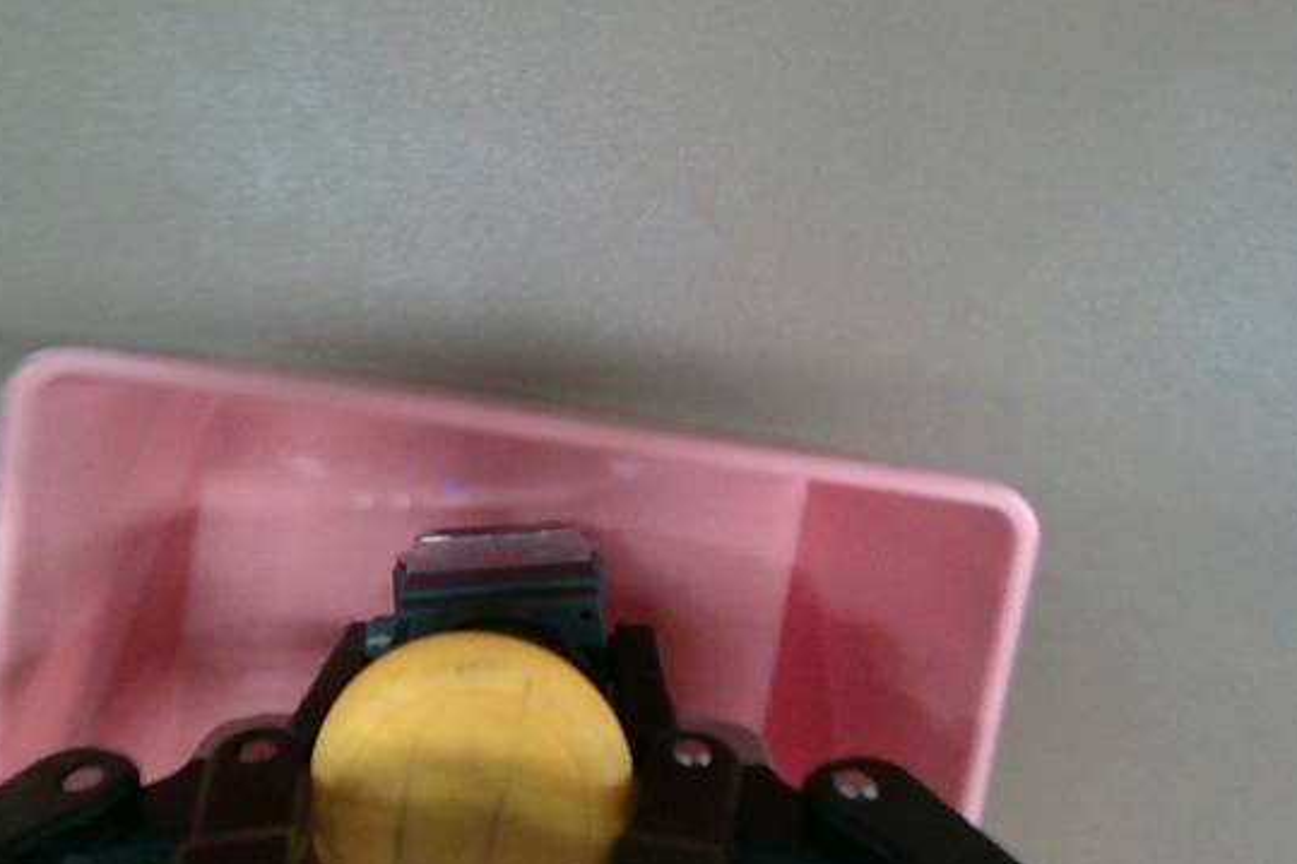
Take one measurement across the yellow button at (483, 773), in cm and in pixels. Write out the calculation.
Real size ≈ 3.7 cm
Edge pixels: (309, 773), (631, 773)
Size in the image = 631 - 309 = 322 px
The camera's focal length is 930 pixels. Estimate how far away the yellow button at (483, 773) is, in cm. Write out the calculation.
Depth = focal length · real size / size in the image = 930 · 3.7 / 322 = 10.7 cm
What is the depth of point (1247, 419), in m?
0.21
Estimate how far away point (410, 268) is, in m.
0.19
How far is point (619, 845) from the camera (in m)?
0.09
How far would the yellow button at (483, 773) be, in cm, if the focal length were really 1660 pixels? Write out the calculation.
Depth = focal length · real size / size in the image = 1660 · 3.7 / 322 = 19.1 cm
